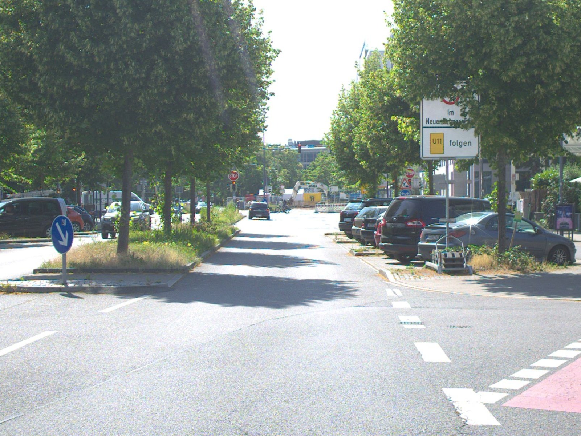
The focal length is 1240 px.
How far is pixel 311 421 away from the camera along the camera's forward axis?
28.3ft

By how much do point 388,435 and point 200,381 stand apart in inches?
95.2

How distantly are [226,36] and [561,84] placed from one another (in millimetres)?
6819

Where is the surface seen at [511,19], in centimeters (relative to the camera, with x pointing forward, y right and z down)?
(2494, 444, -396)

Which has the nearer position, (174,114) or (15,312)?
(15,312)

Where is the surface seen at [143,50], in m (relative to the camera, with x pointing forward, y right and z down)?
(24.27, -2.86, -3.24)

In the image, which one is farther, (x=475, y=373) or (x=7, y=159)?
(x=7, y=159)

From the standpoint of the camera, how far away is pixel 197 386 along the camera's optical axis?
996 centimetres

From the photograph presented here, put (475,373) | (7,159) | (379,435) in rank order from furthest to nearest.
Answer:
(7,159) → (475,373) → (379,435)

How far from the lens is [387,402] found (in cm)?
944

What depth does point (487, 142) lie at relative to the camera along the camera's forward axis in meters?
25.7

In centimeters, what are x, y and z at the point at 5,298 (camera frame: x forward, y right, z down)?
(1878, -429, 120)

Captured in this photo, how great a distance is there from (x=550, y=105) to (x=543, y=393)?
1620cm

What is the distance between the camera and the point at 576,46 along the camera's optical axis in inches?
962

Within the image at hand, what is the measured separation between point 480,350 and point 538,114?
14.2 metres

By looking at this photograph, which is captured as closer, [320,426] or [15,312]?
[320,426]

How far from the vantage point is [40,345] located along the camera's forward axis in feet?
41.0

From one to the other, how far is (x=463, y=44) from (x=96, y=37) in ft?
24.3

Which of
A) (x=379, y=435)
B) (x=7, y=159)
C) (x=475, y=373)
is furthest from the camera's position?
(x=7, y=159)

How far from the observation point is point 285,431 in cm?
823

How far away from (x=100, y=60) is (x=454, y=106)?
729 cm

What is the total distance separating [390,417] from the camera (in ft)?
28.8

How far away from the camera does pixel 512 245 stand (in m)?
26.0
